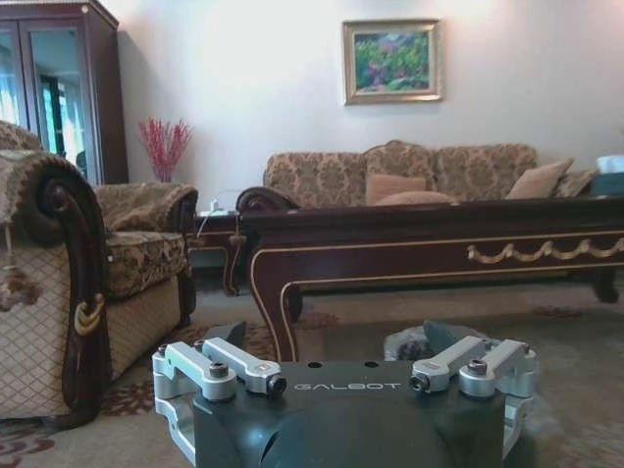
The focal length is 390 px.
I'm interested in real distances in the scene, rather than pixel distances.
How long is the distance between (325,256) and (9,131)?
1.49m

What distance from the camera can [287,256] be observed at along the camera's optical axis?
1.07 m

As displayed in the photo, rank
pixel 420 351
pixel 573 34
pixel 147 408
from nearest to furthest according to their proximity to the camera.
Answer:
pixel 420 351
pixel 147 408
pixel 573 34

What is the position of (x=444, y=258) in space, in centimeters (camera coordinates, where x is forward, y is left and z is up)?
(108.3, -37.4, -6.9)

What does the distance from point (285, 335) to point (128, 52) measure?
307.0 cm

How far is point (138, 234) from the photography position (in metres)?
1.36

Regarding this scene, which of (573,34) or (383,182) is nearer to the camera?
(383,182)

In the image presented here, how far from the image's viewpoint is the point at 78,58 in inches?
108.26

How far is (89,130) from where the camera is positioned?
2.77m

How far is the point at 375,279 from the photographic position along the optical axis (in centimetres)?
108.1

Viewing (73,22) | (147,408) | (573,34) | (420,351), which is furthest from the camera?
(573,34)

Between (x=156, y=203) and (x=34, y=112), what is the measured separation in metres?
1.87

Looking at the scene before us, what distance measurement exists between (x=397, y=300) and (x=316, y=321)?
553 millimetres

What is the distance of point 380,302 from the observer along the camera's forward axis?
2110 millimetres

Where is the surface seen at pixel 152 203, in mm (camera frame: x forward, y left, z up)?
(1679, 691, 131)

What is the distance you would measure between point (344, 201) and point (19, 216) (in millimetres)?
2206

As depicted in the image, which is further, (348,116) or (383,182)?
(348,116)

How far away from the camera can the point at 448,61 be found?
3.20 meters

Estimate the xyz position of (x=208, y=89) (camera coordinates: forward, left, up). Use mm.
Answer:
(3186, 849, 1183)

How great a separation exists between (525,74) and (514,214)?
2.78 metres

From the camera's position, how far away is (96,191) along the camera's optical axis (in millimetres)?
1717

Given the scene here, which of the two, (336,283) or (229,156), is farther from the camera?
(229,156)

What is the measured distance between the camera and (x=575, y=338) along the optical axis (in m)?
1.39
